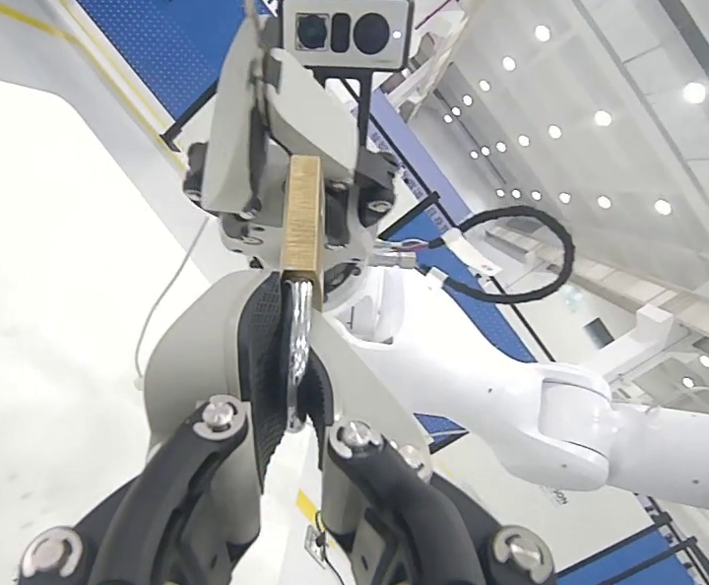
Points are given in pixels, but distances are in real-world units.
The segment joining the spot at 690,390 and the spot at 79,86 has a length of 6.95 m.
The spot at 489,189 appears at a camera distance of 7.99 m.
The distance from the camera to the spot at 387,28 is 0.24 m.
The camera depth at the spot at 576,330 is 6.63 m.
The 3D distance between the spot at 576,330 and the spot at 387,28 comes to 7.06 m.
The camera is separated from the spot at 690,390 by 5.95 m.
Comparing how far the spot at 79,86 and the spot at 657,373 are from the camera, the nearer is the spot at 79,86.
